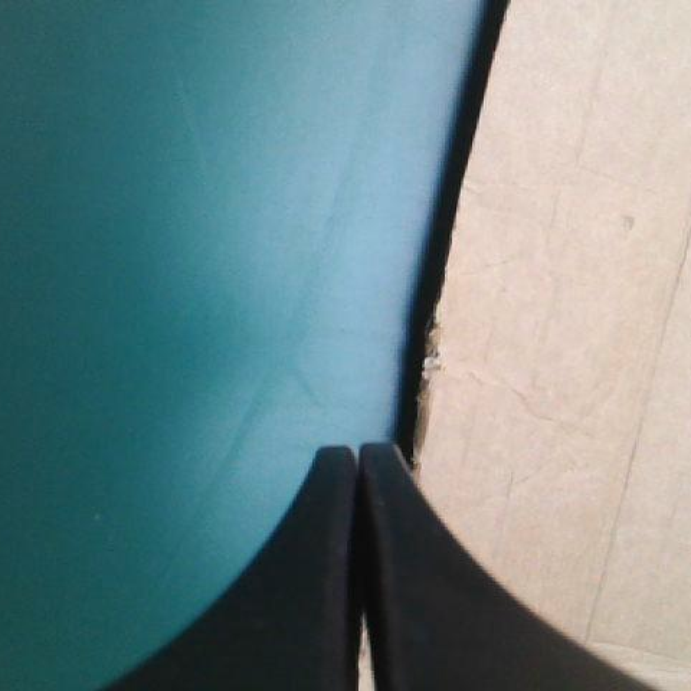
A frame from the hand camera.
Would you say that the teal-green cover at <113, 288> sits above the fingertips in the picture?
yes
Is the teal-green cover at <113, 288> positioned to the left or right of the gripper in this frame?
left
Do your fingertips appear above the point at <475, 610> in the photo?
yes
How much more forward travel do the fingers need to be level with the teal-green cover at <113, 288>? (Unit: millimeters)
113
